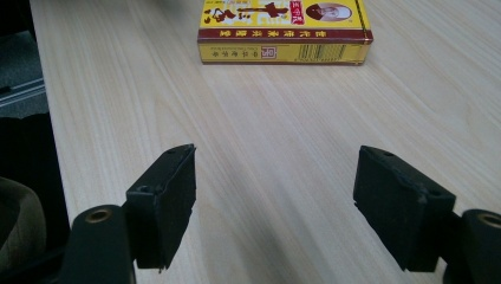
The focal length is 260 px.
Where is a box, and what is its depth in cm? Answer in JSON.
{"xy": [284, 28], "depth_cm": 17.8}
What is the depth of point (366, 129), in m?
0.17
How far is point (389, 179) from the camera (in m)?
0.08
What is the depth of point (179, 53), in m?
0.20
